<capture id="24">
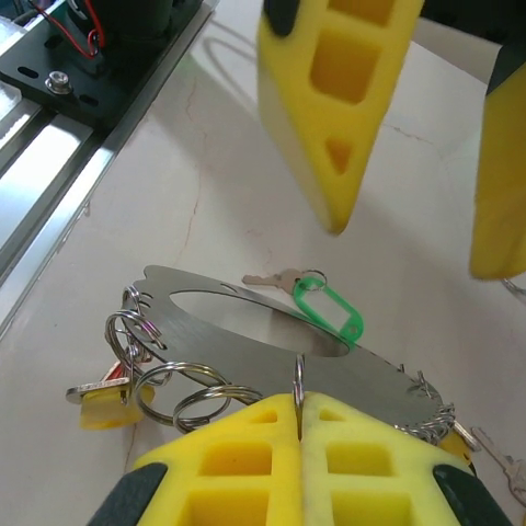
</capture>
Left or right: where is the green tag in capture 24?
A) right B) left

A

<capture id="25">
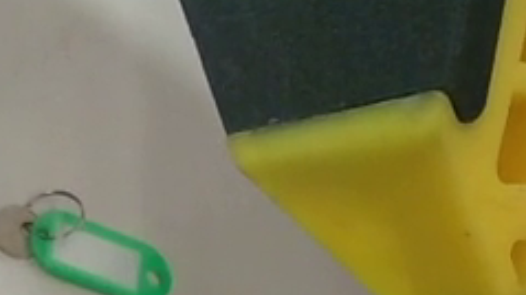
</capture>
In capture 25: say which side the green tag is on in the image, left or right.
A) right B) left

B

